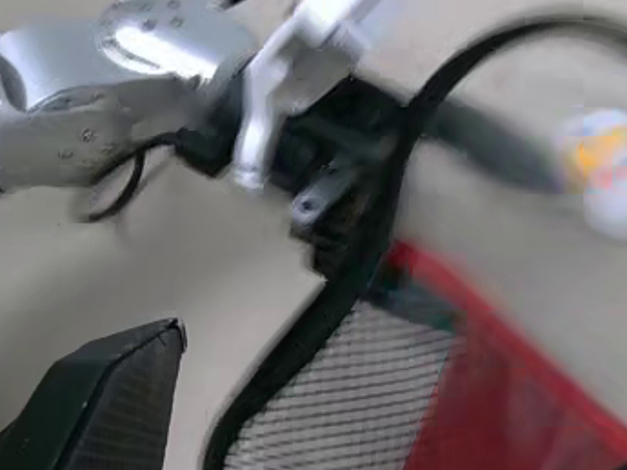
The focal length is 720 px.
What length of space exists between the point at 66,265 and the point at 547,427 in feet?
0.80

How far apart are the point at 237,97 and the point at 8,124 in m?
0.09

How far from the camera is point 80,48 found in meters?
0.29

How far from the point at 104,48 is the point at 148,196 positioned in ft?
0.39

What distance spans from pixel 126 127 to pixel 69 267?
0.343 ft

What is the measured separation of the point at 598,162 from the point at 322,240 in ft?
0.41

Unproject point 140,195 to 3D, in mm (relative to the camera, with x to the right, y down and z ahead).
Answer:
(-94, -21, 397)

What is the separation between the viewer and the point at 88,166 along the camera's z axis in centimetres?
29.9

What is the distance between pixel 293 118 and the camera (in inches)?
11.35

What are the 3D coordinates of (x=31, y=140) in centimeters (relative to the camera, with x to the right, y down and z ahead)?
(-10.6, -3.5, 27.7)

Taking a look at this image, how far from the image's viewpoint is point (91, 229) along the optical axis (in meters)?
0.38

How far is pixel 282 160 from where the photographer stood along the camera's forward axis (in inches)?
11.66

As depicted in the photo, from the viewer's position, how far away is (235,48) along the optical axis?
0.29 m

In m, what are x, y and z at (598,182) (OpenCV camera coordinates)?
(0.122, -0.022, 0.303)

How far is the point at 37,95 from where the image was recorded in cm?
27.0

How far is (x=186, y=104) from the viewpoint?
0.30 metres

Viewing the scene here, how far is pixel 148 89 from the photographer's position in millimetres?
288

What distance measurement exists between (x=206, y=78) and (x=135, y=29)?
3.6 centimetres
